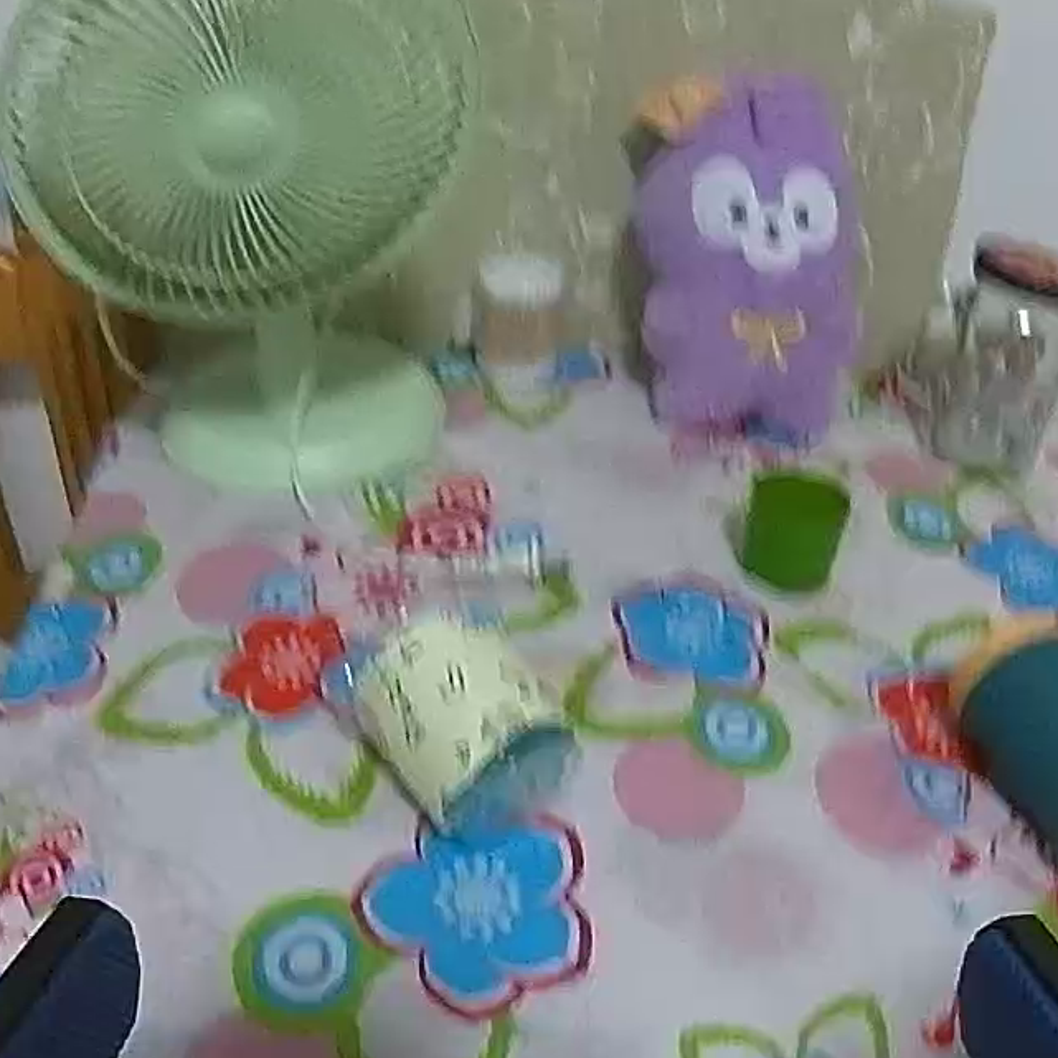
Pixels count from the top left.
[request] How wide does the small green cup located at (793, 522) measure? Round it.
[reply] 0.05 metres
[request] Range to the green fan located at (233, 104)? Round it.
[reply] 0.36 metres
